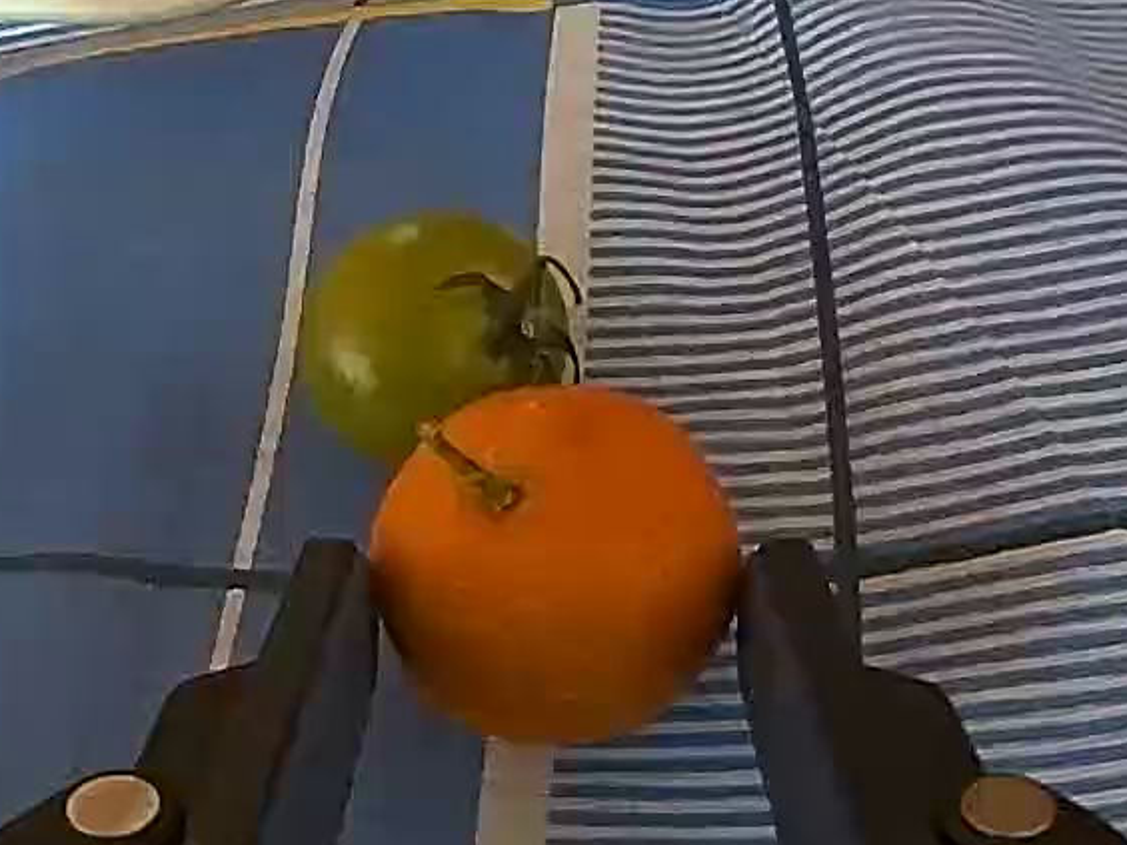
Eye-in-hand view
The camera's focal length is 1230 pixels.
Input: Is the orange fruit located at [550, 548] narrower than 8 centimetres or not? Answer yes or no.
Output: Yes
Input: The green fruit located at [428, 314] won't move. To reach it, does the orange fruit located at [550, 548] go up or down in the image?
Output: up
